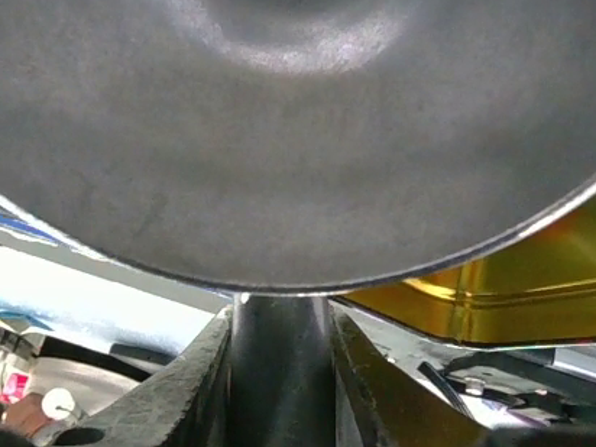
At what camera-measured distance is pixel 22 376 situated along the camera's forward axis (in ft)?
3.37

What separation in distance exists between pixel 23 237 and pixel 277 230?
1.048 feet

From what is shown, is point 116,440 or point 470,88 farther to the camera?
point 470,88

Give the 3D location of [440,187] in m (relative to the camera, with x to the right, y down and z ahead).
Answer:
(0.020, -0.005, 0.087)

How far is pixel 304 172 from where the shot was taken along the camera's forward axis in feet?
0.31

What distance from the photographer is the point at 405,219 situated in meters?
0.09

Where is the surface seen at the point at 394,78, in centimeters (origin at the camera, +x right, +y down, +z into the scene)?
(1.5, -2.3, 9.9)

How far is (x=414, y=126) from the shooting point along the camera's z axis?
94 mm

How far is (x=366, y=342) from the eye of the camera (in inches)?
4.46

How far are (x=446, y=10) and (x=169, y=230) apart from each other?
0.05 metres

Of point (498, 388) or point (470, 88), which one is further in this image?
point (498, 388)

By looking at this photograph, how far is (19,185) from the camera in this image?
7.5cm

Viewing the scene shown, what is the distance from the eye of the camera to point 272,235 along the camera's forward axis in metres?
0.09

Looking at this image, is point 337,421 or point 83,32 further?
point 337,421

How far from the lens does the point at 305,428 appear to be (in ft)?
0.35

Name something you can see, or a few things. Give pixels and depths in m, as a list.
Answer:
- metal scoop [277,71]: 0.103 m
